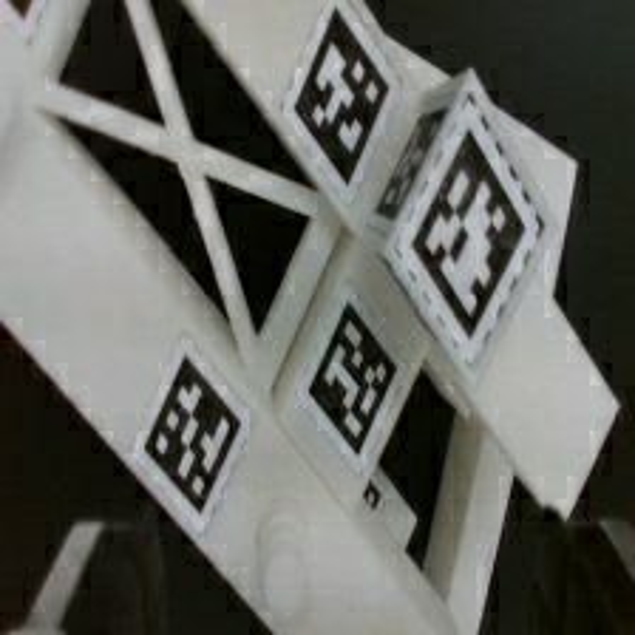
What's the camera depth reading for pixel (245, 293)? Report lengths in m. Round it.
0.23
How far into the scene is pixel (452, 293), counting from the camera? Report lengths in m. Round it.
0.11
How far is pixel (463, 545) from where the picture was taken? Report lengths in m. Round it.
0.23
distance from pixel (452, 293) to pixel (205, 437)? Report lengths in m. Round it.
0.07
Find out if pixel (4, 270) is farther than 0.3 m from the camera
Yes or no?
No.
What's the distance from my viewpoint to pixel (531, 358)? Report lengths in m. Round it.
0.14
Is pixel (398, 406) more distant from the camera than 0.1 m? Yes or no?
Yes.
quick q: pixel (205, 437) under 0.07 m from the cam? Yes or no?
No.
